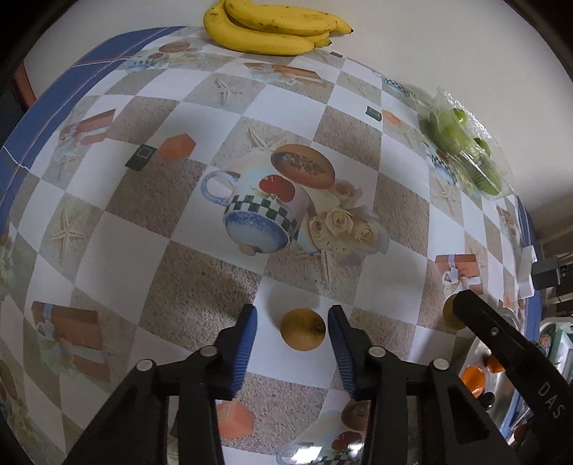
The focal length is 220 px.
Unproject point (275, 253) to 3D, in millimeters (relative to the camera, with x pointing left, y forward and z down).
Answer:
(10, 144, 1)

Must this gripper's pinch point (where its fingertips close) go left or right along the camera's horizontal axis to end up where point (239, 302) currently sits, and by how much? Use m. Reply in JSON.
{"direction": "left", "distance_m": 0.031}

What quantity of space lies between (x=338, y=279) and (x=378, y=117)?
0.651 feet

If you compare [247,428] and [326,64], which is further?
[326,64]

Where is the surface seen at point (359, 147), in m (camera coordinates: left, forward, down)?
(-0.065, 0.185, -0.099)

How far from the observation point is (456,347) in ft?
0.530

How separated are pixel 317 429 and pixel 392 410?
0.351 ft

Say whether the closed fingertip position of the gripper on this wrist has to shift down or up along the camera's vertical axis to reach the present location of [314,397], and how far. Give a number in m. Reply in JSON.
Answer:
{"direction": "down", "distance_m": 0.064}

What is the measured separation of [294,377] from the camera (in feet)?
0.413

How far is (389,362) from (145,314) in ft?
0.446

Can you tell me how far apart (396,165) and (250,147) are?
14.3cm

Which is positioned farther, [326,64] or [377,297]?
[326,64]

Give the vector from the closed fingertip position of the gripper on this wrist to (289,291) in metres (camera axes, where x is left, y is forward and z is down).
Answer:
(0.001, 0.009, -0.009)

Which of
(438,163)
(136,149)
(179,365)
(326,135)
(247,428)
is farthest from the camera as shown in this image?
(438,163)

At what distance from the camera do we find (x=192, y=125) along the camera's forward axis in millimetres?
152

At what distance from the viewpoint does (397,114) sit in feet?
0.744

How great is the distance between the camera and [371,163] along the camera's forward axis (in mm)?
183

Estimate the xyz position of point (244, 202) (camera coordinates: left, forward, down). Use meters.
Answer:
(0.031, 0.146, -0.034)

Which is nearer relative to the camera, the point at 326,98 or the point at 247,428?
the point at 247,428

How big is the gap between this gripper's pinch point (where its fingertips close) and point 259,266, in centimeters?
3.3

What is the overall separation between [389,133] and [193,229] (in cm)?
22.2

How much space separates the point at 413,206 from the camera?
183 millimetres

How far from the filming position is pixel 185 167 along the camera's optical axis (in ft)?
0.466

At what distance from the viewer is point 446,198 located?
20.2 centimetres

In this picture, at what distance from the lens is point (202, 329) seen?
0.121 m

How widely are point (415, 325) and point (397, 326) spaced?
0.022 meters

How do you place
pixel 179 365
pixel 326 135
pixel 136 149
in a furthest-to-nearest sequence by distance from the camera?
pixel 326 135 → pixel 136 149 → pixel 179 365
